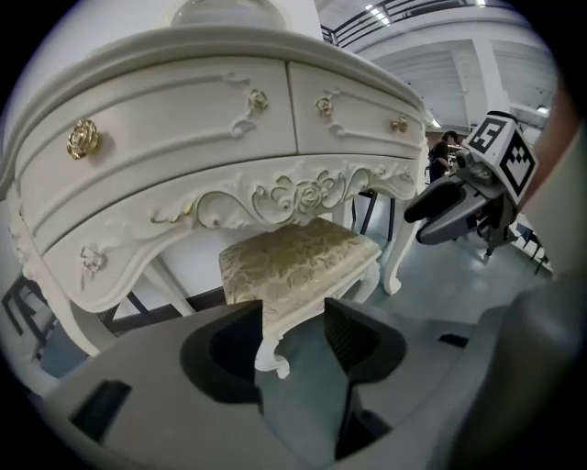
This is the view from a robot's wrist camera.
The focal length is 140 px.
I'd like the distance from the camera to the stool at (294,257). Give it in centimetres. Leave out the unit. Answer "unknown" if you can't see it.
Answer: 27.0
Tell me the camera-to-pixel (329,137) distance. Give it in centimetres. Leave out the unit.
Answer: 15.4
